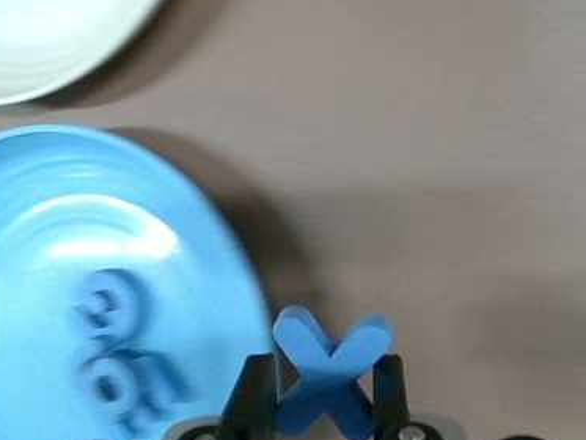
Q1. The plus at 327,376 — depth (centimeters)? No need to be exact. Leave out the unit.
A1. 15

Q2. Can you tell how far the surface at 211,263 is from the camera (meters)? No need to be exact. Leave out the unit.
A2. 0.25

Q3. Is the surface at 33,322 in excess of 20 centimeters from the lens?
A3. yes

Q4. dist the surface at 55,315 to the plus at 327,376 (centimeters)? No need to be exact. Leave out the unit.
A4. 18

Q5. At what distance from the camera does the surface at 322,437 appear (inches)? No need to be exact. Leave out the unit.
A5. 10

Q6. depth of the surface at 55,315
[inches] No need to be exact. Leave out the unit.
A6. 11

